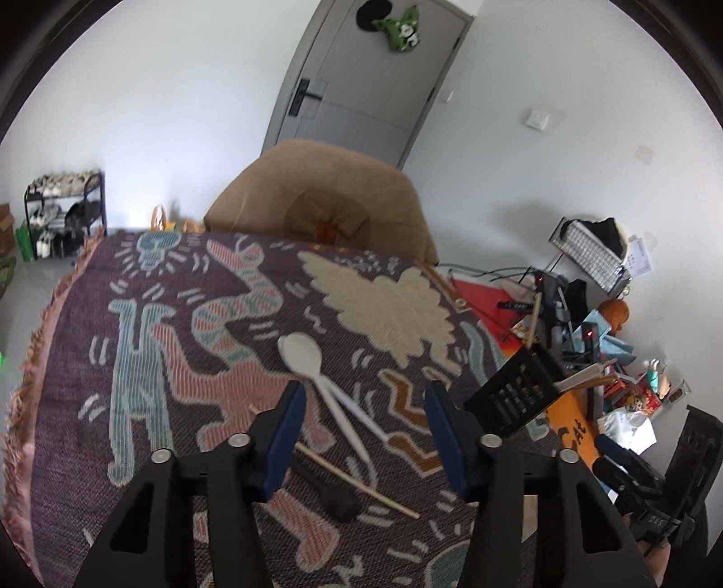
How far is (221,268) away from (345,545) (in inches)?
14.69

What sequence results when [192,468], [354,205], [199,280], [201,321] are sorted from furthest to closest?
[354,205] > [199,280] > [201,321] > [192,468]

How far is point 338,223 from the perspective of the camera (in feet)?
2.197

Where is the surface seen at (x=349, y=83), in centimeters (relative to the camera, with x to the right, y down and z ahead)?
(-7.6, -128.9, 115.5)

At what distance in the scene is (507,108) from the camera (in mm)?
882

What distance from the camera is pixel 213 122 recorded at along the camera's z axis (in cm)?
107.7

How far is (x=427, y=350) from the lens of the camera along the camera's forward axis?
0.397m

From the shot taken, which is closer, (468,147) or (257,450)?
(257,450)

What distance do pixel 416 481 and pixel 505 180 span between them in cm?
116.3

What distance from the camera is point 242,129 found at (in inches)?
46.10

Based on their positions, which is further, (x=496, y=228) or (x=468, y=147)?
(x=468, y=147)

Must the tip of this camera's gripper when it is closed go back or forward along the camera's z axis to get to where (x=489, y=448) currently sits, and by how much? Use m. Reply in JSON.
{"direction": "back", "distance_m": 0.061}

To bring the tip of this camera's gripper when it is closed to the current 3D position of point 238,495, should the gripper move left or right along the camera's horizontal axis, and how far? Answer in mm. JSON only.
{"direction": "left", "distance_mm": 30}

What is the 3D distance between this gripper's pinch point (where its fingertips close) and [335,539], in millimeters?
158

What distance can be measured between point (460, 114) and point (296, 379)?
1555mm

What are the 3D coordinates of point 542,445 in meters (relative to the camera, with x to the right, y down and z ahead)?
(0.274, 0.200, 0.327)

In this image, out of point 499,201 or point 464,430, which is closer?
point 464,430

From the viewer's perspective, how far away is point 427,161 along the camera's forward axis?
1.421 meters

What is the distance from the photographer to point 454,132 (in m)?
1.206

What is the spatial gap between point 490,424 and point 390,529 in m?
0.181

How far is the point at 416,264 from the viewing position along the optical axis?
61.7cm

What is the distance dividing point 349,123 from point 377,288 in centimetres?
138.5

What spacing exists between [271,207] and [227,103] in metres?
1.109

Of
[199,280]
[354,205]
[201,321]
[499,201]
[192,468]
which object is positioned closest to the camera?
[192,468]

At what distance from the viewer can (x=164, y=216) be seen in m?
1.112

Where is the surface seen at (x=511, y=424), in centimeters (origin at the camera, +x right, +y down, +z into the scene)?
(17.3, 12.8, 27.5)

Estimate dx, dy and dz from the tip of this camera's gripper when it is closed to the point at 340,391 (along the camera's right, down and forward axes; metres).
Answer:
(-0.024, 0.044, 0.149)
